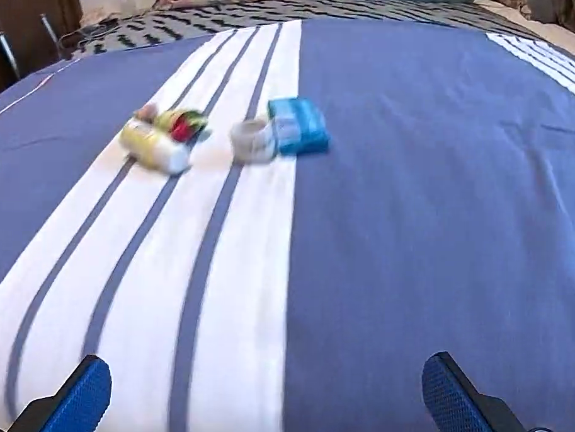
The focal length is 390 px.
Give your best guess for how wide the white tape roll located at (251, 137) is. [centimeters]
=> ~3.3 cm
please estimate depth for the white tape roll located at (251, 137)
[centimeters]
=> ~28.8 cm
